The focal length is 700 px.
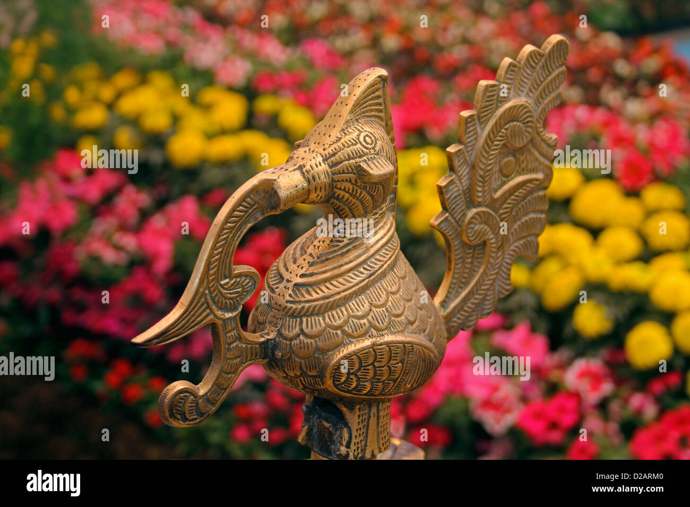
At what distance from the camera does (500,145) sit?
5.31 feet

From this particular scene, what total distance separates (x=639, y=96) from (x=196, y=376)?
2535mm

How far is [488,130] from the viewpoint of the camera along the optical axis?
5.17 feet

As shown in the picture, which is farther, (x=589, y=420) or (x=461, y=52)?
(x=461, y=52)

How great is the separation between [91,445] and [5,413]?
15.4 inches

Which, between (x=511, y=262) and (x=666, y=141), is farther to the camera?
(x=666, y=141)

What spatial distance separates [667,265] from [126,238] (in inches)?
78.6

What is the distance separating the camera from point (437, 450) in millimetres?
2371

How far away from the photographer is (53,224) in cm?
284

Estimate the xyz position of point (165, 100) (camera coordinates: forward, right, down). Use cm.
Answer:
(311, -80, -68)

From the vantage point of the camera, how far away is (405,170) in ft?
9.37

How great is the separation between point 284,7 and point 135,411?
2.60 m

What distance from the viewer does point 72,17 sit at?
2.89 meters

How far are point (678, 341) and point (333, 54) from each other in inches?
87.0

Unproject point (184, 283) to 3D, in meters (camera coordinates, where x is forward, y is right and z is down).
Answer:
(2.84, -0.65, 0.12)

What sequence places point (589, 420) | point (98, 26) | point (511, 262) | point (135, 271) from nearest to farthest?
point (511, 262) → point (589, 420) → point (135, 271) → point (98, 26)

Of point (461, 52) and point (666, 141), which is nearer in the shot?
point (666, 141)

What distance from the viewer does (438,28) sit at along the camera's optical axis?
12.8 feet

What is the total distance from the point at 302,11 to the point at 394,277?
10.2ft

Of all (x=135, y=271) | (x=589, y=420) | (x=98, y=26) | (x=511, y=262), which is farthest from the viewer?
(x=98, y=26)

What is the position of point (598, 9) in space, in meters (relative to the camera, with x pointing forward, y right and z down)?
(4.22, 1.54, -1.48)

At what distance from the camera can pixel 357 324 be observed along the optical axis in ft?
4.52

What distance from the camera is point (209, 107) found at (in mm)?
3133
